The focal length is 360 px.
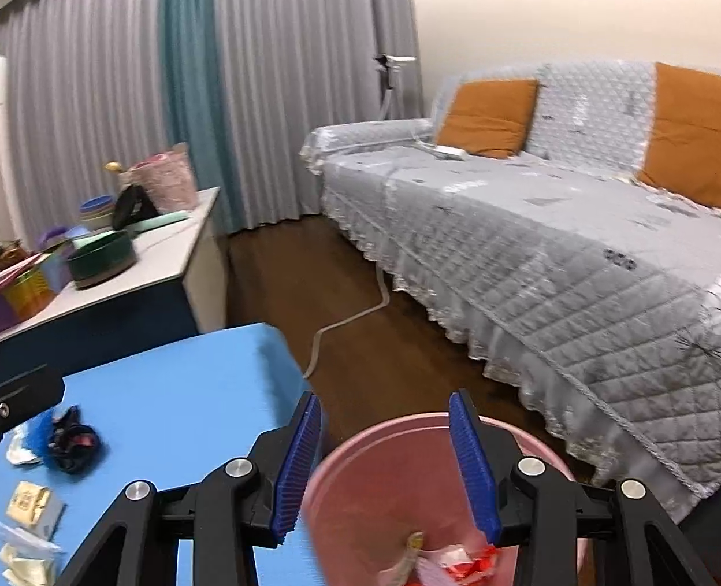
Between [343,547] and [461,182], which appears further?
[461,182]

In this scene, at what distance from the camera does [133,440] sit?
0.305 meters

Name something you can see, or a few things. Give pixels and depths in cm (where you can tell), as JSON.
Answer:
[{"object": "white cable", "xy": [315, 349]}, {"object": "grey-covered sofa", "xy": [587, 248], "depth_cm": 41.0}, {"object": "pink bin", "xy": [367, 490], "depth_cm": 34.2}]

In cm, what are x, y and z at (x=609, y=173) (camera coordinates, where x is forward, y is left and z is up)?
(83.7, -74.3, 38.0)

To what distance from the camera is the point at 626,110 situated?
0.776 metres

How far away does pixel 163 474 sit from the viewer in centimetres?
26.7

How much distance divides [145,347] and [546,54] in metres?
1.666

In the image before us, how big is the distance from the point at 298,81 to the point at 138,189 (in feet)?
5.344

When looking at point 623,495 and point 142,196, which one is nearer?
point 623,495

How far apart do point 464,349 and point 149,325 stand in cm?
74.6

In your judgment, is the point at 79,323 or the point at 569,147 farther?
the point at 569,147

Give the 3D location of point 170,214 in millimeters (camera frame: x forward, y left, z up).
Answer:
(833, 507, 213)

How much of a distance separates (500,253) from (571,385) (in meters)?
0.261

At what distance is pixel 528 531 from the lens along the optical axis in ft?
0.184

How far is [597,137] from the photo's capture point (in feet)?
2.980

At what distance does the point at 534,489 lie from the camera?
63 mm

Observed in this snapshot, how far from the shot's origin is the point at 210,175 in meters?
1.988

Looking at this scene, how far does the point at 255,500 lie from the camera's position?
6.7 centimetres
